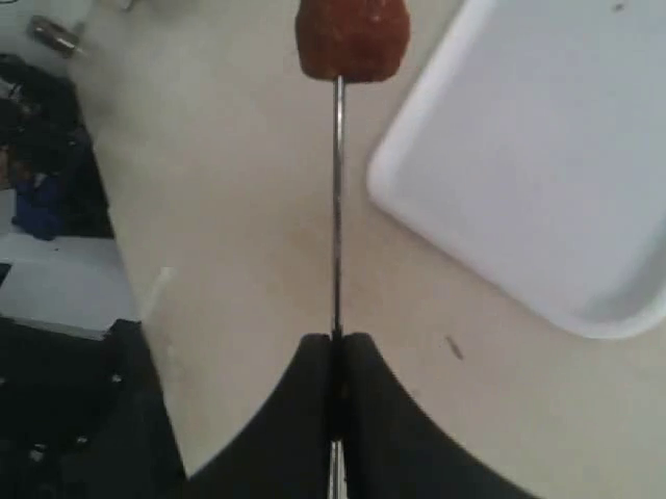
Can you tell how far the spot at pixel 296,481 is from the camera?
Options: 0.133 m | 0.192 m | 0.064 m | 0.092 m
0.064 m
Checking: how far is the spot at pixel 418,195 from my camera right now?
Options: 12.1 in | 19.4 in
12.1 in
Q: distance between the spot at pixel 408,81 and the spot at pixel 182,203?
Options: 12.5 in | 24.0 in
12.5 in
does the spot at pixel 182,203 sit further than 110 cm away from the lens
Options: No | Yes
No
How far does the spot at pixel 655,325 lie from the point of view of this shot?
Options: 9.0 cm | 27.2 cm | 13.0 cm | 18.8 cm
18.8 cm
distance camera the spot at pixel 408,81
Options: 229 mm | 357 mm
357 mm
